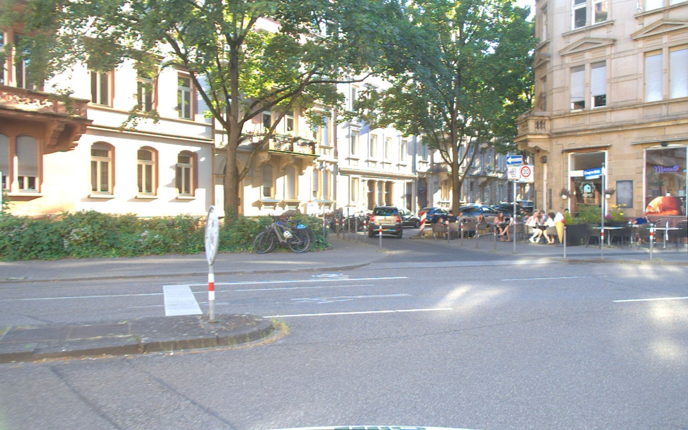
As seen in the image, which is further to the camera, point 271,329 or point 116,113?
point 116,113

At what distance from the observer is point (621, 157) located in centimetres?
2537

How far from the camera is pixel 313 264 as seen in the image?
16193 mm

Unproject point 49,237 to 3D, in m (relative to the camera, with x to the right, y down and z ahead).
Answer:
(-8.64, 0.70, 16.67)

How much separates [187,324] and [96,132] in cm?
2189

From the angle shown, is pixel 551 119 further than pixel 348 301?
Yes

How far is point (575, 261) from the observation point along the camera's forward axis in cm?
1824

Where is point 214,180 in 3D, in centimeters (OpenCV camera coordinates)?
(-743, -162, 3180)

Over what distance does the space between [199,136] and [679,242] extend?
23050 mm

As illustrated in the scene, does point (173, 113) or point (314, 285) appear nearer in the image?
point (314, 285)

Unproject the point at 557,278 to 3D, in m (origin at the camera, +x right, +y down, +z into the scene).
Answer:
(4.73, 1.44, 13.14)

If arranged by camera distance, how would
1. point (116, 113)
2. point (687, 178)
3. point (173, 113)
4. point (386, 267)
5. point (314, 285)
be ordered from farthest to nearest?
point (173, 113) > point (116, 113) > point (687, 178) > point (386, 267) > point (314, 285)

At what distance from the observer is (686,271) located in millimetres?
14830

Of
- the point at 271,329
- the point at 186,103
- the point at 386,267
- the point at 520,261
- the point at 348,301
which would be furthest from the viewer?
the point at 186,103

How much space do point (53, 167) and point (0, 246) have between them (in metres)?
8.84

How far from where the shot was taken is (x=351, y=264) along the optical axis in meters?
16.1

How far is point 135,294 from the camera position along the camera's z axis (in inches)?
412

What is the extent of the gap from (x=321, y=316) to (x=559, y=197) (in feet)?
74.0

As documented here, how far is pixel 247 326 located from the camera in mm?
6790

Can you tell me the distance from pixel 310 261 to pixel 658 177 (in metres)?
16.2

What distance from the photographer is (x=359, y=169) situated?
4382cm

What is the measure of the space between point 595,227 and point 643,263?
4845 mm

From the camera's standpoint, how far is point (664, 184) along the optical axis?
27158mm
